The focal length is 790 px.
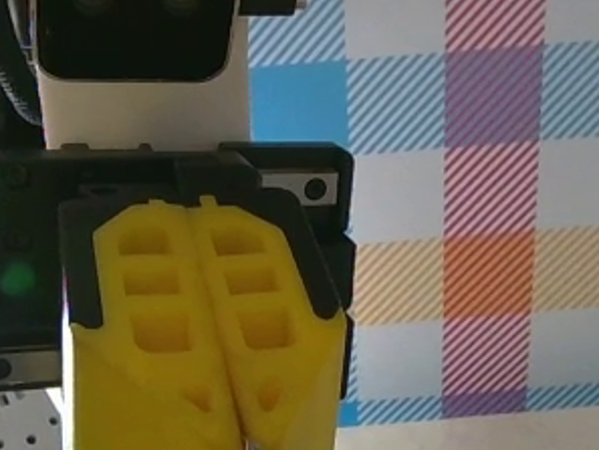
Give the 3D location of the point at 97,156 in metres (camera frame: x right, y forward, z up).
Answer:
(-0.045, 0.175, 0.015)

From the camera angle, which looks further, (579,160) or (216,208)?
(579,160)

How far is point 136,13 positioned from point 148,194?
39mm

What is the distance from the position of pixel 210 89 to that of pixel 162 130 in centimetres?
1.5

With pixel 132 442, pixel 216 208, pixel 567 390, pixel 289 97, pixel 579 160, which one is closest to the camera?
pixel 132 442

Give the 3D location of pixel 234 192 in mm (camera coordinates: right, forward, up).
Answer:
(-14, 169, 7)

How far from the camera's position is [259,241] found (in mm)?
158

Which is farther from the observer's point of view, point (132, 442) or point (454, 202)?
point (454, 202)

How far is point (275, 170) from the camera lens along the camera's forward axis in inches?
7.88

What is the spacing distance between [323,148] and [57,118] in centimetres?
6.8

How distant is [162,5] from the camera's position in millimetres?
166

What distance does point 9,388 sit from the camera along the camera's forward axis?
0.629ft

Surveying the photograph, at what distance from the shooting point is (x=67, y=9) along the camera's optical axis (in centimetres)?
16.2

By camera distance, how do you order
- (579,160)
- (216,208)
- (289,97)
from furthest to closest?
(579,160), (289,97), (216,208)

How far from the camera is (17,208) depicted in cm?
17.0

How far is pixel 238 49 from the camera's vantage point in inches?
7.18

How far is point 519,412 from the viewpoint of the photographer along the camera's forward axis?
0.770 metres

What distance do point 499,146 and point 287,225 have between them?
0.604m

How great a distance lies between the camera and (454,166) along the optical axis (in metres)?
0.738

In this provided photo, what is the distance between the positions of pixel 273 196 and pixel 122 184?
3.5 cm

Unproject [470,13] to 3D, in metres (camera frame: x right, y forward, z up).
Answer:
(0.146, 0.691, 0.182)

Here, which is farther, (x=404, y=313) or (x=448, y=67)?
(x=404, y=313)
